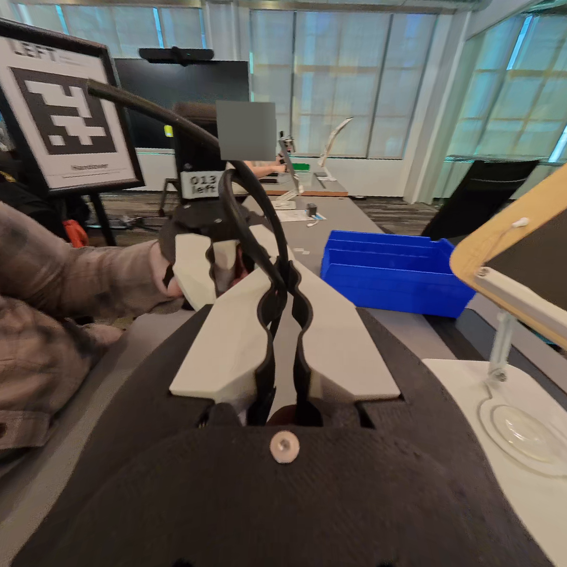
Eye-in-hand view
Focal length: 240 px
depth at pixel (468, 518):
41 millimeters
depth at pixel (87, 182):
605 millimeters
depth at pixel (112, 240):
720 millimeters
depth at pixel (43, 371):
271 millimeters
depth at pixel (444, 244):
578 millimeters
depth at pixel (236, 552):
37 millimeters
